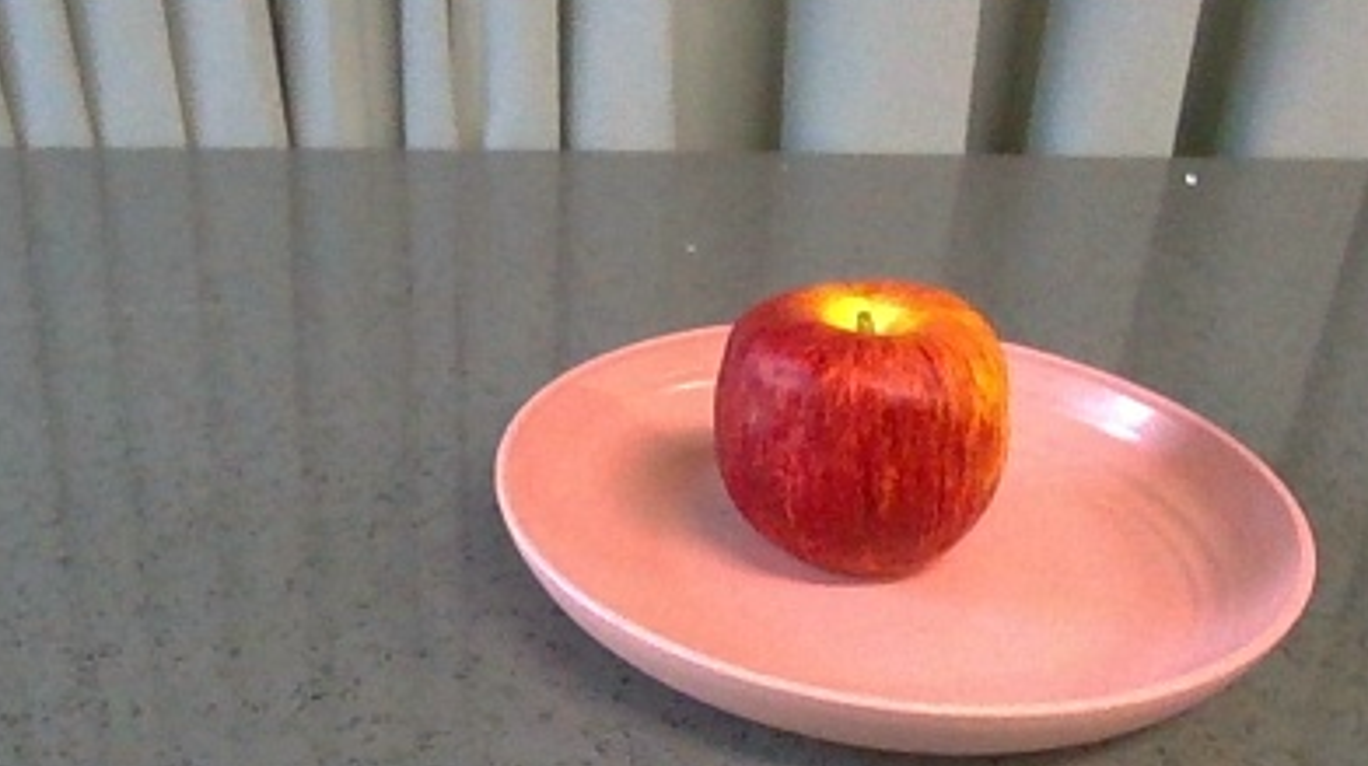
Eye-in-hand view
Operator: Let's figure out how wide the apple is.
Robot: 6.8 cm.
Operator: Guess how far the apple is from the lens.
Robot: 31.0 cm.
